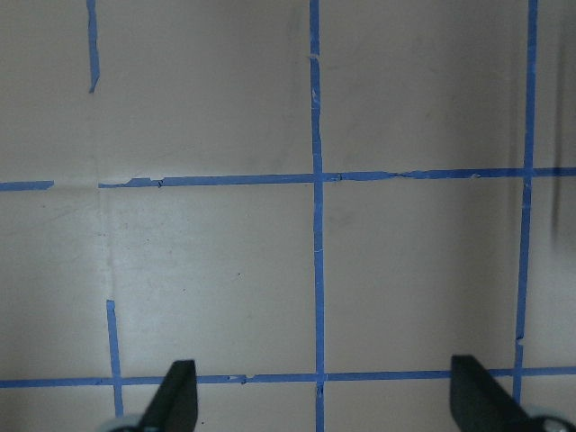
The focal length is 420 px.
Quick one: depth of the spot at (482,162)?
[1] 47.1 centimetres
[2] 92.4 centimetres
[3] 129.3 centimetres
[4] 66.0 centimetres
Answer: [1]
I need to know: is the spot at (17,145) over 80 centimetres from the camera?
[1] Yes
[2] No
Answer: [2]
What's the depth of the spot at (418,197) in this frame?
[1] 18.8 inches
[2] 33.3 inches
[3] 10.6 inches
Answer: [1]
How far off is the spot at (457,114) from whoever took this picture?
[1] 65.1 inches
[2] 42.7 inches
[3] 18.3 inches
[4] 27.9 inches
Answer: [3]
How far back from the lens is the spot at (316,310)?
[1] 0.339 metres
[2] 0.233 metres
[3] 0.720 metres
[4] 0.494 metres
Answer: [4]
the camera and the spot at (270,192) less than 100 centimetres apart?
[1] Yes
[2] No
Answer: [1]
